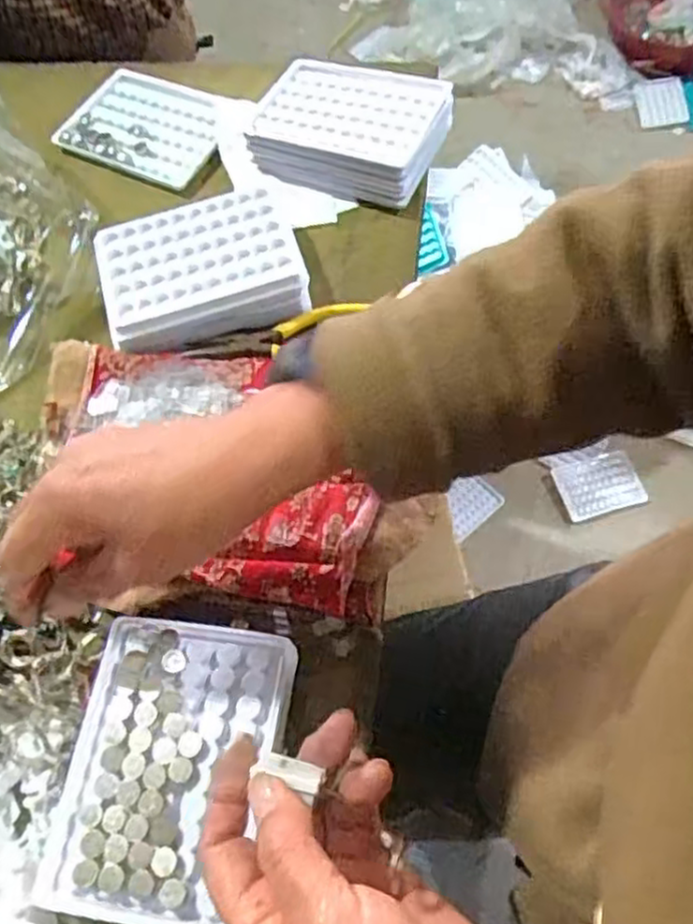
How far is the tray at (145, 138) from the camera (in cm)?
57.3
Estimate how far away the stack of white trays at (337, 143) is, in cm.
53.6
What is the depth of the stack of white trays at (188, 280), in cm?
47.9
